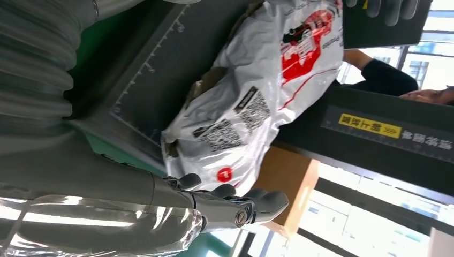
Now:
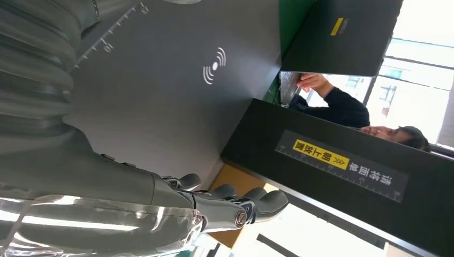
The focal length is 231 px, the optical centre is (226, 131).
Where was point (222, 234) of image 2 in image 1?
hidden
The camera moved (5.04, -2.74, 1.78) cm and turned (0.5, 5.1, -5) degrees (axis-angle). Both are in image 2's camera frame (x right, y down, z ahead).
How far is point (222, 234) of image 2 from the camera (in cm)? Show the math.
Match in image 1: hidden, so can't triangulate
Depth by eye: about 47.5 cm
